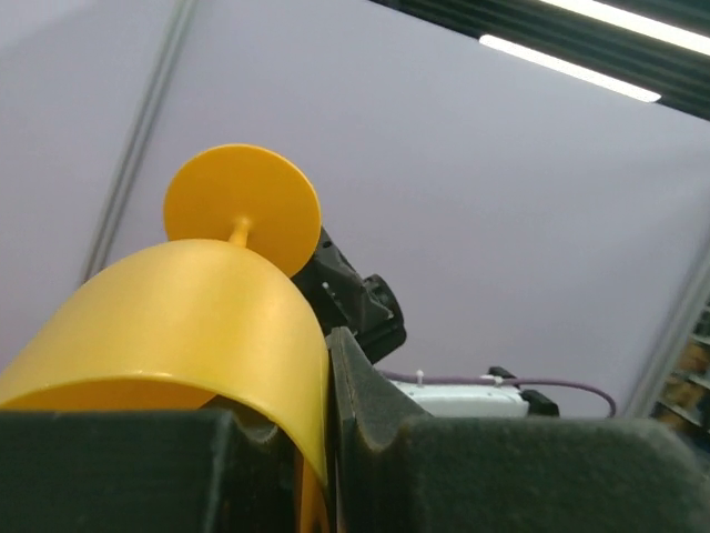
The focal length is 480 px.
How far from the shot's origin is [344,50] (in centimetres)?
84.8

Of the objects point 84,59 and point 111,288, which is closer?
point 111,288

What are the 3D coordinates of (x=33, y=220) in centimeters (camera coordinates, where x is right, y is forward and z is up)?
(-52.0, 73.4, 7.5)

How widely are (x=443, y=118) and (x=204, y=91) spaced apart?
1.443 feet

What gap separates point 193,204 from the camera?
0.219 meters

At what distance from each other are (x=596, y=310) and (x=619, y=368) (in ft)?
0.355

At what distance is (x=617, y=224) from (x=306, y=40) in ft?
2.046

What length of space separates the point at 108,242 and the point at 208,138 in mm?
289

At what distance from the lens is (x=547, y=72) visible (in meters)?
0.826

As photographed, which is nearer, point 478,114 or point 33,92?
point 33,92

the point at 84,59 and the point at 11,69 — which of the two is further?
the point at 84,59

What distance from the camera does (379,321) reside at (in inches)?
16.52

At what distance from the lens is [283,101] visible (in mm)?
865

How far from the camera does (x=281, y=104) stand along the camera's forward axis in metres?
0.866

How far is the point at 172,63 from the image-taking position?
87.5 centimetres

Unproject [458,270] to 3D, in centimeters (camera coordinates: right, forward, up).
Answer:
(18.1, 86.3, -0.7)

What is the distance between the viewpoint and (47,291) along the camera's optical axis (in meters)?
0.829
